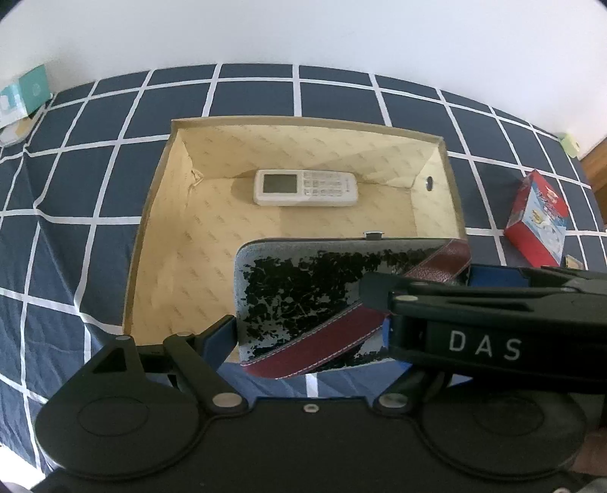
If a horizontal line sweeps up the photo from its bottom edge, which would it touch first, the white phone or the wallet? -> the wallet
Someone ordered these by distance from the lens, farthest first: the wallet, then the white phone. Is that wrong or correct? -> wrong
